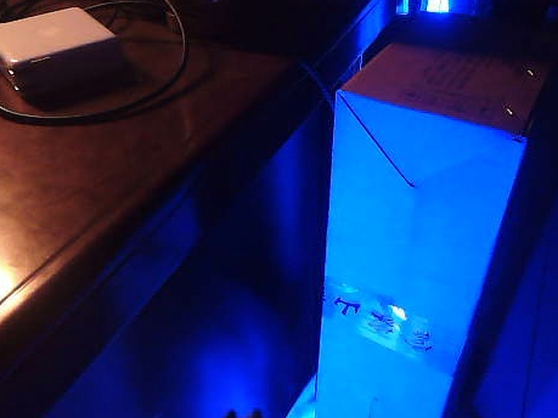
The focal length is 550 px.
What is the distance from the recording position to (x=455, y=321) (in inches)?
15.33

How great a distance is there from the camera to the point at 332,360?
19.27 inches

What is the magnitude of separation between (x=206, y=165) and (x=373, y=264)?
143 mm

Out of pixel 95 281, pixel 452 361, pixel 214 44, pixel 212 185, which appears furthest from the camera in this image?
pixel 214 44

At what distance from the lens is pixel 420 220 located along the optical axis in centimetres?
35.7

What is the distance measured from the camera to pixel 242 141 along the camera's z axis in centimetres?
38.3

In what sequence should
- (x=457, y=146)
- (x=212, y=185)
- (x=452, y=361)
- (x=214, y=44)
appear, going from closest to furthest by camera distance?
(x=457, y=146)
(x=212, y=185)
(x=452, y=361)
(x=214, y=44)

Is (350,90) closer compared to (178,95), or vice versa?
(350,90)

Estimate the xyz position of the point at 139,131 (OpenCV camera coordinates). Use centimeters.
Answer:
(-9.1, -5.0, 36.3)

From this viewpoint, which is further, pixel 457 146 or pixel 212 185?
pixel 212 185

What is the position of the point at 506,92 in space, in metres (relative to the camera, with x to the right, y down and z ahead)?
(0.138, -0.070, 0.332)

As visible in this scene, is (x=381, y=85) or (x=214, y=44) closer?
(x=381, y=85)

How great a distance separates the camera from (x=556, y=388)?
109.5 cm

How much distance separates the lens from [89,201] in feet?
1.003

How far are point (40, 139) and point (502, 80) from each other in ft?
0.965

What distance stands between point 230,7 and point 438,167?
263 mm

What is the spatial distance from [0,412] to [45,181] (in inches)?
5.20

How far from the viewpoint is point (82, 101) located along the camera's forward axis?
0.395 metres

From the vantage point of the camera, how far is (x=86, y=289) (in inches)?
10.71

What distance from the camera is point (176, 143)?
1.157 feet

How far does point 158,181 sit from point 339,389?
0.951ft

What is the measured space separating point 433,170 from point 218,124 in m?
0.144

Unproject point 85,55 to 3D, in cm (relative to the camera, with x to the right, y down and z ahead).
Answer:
(-14.0, -11.1, 40.6)
